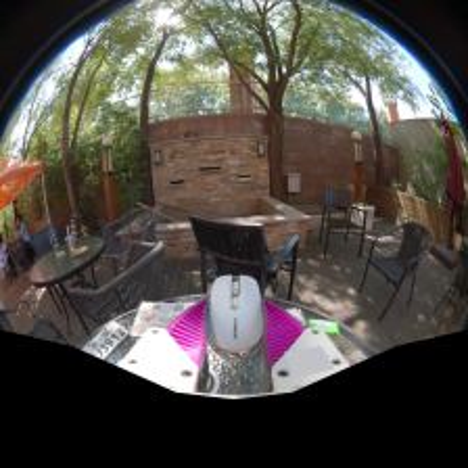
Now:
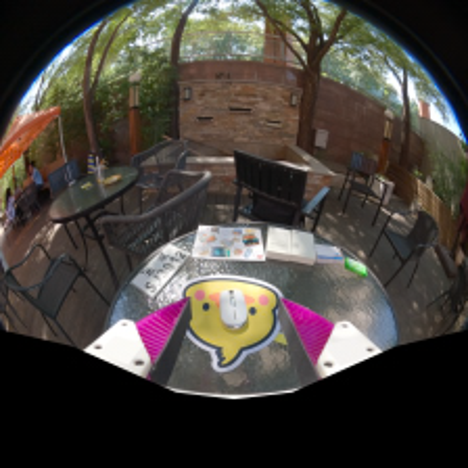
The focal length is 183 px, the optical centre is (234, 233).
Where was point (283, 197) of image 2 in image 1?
[244, 257]
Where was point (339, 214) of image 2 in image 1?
[321, 256]
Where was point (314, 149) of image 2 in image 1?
[289, 195]
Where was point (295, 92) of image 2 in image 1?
[261, 141]
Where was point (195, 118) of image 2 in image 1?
[168, 182]
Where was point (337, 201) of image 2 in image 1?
[318, 244]
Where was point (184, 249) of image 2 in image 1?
[125, 327]
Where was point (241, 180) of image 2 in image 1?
[201, 246]
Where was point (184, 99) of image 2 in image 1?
[156, 163]
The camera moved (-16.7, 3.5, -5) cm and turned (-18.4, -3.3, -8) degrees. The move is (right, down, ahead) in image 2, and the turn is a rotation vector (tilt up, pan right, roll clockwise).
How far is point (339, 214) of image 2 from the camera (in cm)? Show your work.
In image 1: (321, 256)
Lens distortion: too large to triangulate
Depth by eye ~ 221.7 cm
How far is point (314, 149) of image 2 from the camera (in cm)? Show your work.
In image 1: (289, 195)
Lens distortion: too large to triangulate
Depth by eye ~ 378.9 cm
